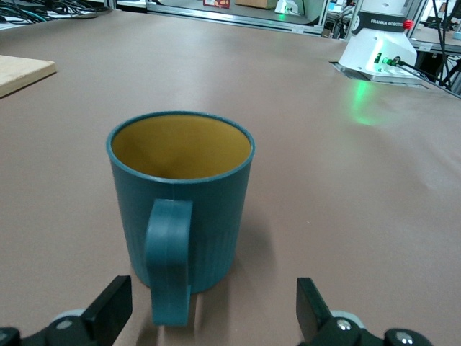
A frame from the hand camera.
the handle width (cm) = 1.7
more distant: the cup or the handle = cup
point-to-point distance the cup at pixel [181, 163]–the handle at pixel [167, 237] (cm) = 9.3
